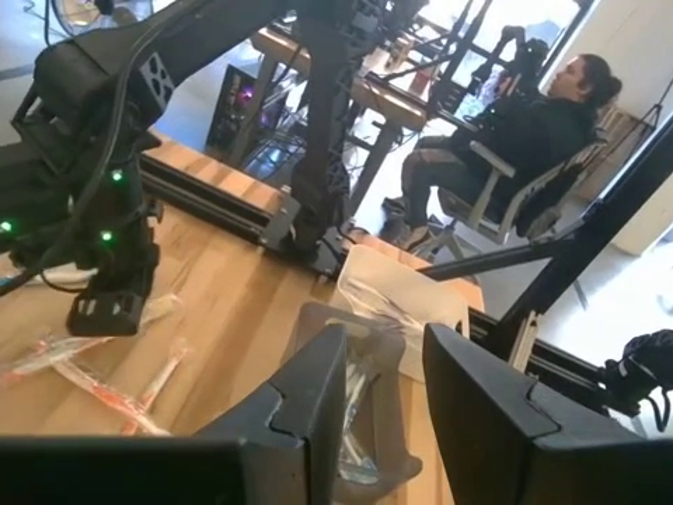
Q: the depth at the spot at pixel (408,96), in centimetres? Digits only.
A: 191.2
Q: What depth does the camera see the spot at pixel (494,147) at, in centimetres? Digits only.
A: 212.7
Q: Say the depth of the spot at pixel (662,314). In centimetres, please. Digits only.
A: 349.9
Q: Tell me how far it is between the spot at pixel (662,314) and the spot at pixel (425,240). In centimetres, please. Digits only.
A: 238.0
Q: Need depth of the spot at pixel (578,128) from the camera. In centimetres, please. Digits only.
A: 200.0
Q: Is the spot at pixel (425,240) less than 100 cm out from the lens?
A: No.
